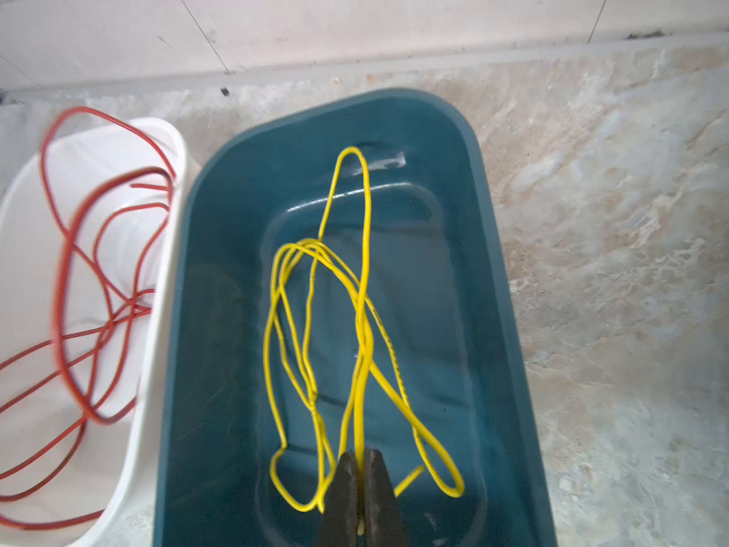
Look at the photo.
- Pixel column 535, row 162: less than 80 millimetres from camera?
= no
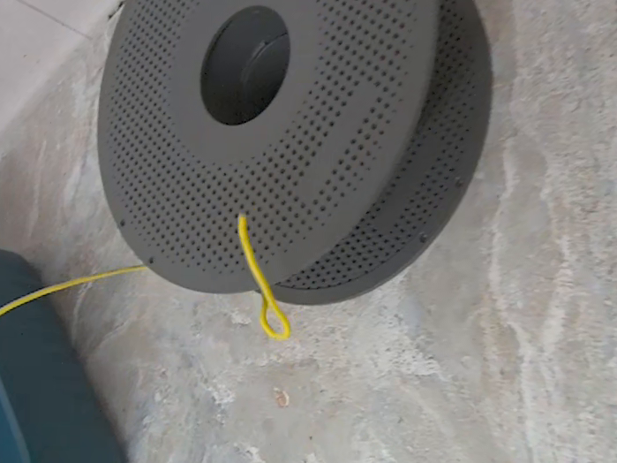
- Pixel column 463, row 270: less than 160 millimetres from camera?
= no
